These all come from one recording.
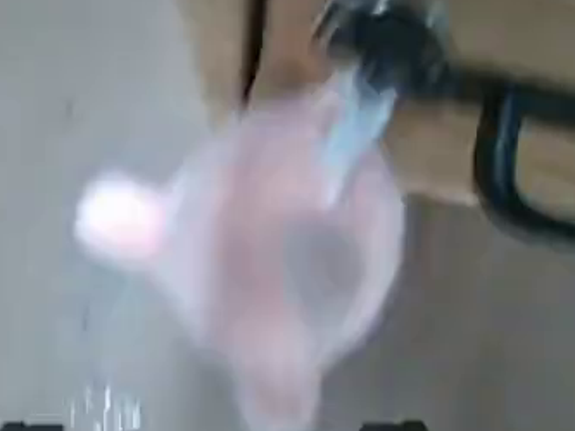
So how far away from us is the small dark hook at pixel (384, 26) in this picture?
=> ~0.125 m
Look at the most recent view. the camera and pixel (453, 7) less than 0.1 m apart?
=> Nope
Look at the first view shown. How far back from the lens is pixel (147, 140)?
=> ~0.405 m
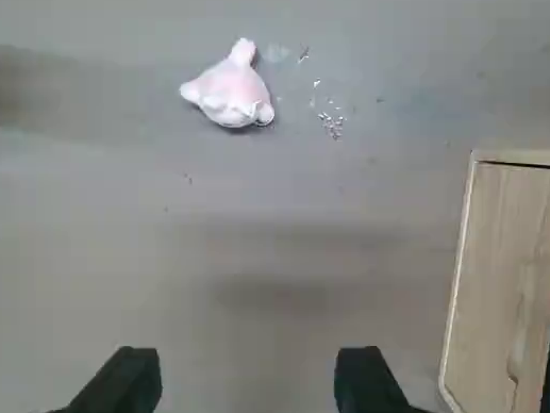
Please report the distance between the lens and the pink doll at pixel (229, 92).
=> ~0.454 m
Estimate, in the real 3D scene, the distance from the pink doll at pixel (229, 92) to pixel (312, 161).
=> ~0.141 m
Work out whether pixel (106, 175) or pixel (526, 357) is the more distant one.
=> Pixel (106, 175)
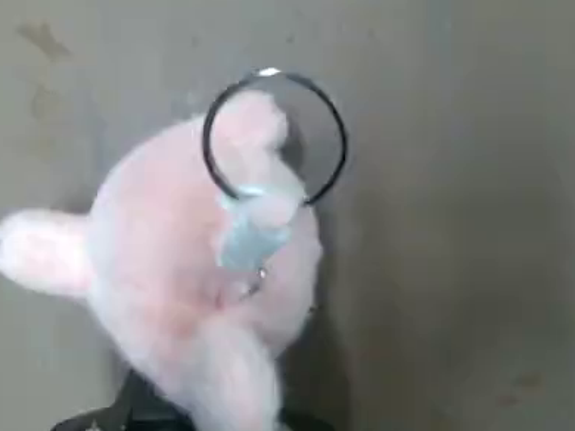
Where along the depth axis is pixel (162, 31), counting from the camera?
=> ~0.203 m
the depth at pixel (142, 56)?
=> ~0.203 m
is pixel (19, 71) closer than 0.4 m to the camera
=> Yep
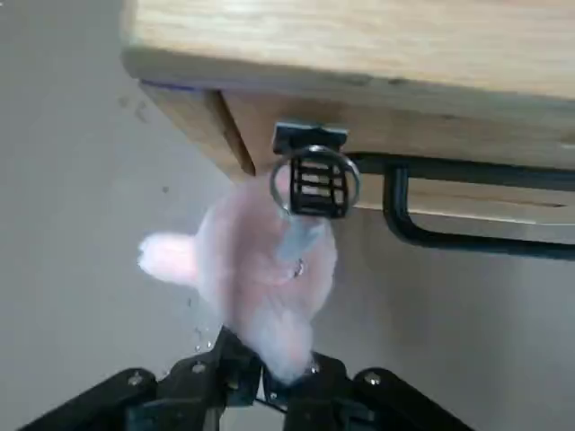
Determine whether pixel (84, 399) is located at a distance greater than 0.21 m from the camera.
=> Nope
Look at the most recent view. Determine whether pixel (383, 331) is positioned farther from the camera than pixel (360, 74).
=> Yep
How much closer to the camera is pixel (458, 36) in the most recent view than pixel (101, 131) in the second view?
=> 0.463 m
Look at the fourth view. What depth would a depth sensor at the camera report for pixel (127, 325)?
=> ~0.379 m
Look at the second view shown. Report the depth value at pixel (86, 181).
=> ~0.534 m
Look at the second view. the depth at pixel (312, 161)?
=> ~0.530 m
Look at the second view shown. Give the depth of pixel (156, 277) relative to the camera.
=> ~0.551 m
